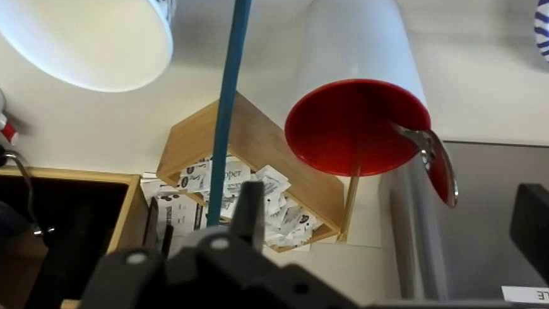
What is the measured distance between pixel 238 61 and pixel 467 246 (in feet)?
0.819

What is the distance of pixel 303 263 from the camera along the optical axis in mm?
613

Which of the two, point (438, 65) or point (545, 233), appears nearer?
point (545, 233)

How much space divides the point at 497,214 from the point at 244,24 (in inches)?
11.06

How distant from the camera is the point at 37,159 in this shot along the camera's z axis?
52.7cm

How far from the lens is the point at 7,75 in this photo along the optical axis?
42.8 centimetres

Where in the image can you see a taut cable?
[233,54]

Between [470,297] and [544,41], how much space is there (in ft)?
0.638

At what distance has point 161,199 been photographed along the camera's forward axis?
532 millimetres

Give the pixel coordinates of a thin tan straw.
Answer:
(351, 198)

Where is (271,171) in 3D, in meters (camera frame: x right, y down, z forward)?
(-0.003, 0.015, 0.404)

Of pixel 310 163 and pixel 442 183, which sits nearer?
pixel 442 183

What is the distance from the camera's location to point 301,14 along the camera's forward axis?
34.7 centimetres

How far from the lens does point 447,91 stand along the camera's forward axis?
1.288 ft

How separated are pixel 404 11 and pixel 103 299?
0.304 meters

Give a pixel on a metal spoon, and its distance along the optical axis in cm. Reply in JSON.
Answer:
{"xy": [440, 167], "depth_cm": 25.5}

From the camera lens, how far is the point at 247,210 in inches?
5.27

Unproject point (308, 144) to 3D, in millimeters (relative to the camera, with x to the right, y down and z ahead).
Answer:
(23, -7, 308)

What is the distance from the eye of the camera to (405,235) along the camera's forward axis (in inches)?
15.83
